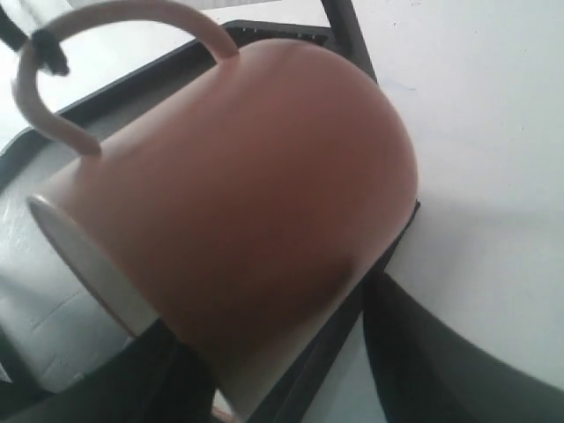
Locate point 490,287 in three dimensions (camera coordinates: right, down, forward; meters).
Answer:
(0.142, 0.065, 0.298)

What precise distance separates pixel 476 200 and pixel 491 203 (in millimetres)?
10

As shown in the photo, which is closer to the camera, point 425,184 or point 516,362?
point 516,362

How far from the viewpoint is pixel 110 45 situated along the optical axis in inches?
28.47

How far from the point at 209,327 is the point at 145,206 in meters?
0.028

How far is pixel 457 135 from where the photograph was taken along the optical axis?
37.4cm

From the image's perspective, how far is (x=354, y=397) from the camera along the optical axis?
287 millimetres

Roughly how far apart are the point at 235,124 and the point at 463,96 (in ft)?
1.146

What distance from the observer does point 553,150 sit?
1.098 feet

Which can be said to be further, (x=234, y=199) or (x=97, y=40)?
(x=97, y=40)

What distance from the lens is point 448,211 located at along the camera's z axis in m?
0.339

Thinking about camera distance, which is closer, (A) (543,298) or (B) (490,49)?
(A) (543,298)

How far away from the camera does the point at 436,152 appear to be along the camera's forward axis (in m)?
0.372

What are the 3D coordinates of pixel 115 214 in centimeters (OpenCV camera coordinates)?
(-3.3, 0.4, 8.7)

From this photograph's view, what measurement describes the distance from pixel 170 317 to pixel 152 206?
22 millimetres

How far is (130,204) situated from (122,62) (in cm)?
65.8

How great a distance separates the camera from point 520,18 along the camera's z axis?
1.382 feet

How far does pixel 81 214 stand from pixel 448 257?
0.287 metres

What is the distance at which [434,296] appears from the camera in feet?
1.009

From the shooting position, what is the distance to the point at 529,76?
1.248 feet

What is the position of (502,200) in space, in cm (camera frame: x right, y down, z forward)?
(16.6, 0.6, 32.8)

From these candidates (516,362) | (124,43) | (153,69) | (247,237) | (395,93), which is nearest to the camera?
(247,237)

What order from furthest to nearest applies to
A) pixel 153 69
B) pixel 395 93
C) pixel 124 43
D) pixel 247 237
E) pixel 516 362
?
pixel 124 43 → pixel 395 93 → pixel 153 69 → pixel 516 362 → pixel 247 237
